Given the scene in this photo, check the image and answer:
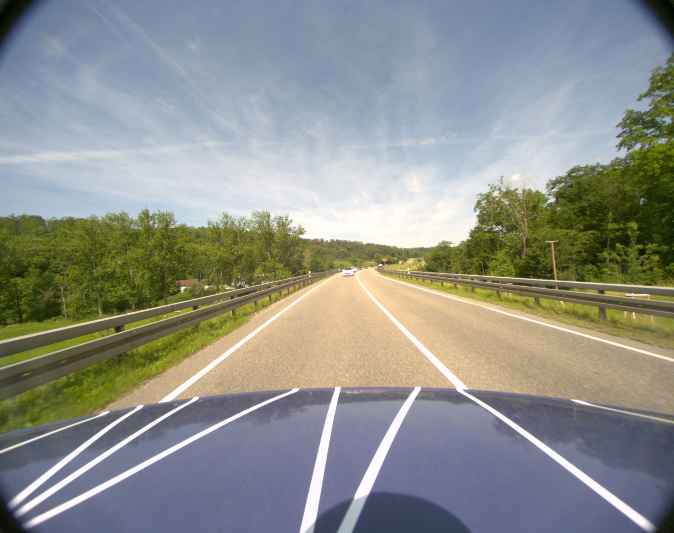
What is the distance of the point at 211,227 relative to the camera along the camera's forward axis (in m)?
55.3

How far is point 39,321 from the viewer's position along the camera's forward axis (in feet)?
177

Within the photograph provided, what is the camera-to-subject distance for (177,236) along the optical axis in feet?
201

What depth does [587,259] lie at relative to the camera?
2858 centimetres

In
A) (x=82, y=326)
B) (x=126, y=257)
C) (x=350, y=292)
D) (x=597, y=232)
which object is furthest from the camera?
(x=126, y=257)

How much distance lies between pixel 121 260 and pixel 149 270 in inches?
241

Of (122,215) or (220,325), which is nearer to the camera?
(220,325)

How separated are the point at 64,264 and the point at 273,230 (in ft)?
143

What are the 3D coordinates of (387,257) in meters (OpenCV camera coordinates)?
(10.84, -2.63, 52.32)

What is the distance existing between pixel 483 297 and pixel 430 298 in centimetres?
222

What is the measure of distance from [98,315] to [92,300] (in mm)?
3987

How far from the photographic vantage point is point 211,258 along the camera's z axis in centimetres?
5343

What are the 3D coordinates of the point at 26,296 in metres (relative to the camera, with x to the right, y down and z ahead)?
(-77.57, 6.66, 58.97)

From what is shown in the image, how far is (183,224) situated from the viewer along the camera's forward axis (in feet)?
190

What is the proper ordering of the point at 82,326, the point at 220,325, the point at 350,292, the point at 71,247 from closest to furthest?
the point at 220,325 → the point at 350,292 → the point at 82,326 → the point at 71,247

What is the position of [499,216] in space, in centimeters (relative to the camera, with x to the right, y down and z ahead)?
(2877, -927, 4216)

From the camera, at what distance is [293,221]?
2543 inches

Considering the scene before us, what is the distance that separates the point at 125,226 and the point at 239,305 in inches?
2444

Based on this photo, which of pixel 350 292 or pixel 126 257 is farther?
pixel 126 257

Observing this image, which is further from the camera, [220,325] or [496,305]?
[496,305]

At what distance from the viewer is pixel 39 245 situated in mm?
49229

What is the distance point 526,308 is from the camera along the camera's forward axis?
8059 millimetres

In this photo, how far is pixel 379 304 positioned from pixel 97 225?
243 ft
